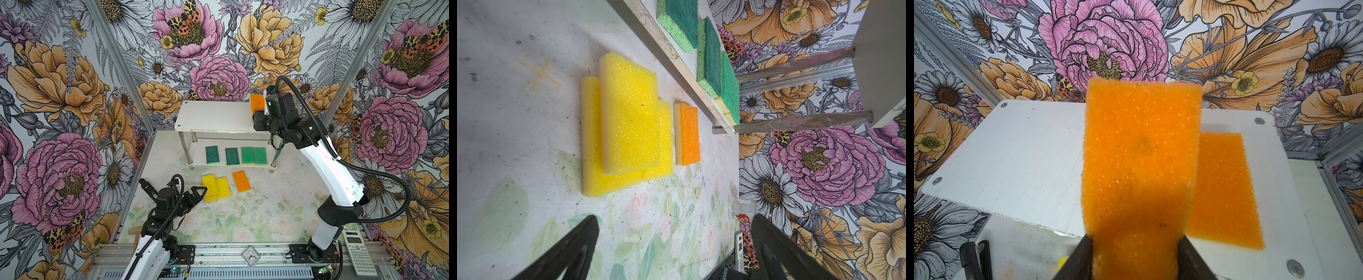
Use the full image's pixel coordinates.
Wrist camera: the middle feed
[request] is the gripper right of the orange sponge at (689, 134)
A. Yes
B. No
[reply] B
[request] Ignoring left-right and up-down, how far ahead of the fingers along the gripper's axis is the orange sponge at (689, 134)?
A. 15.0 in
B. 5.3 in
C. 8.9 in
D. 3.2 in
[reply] C
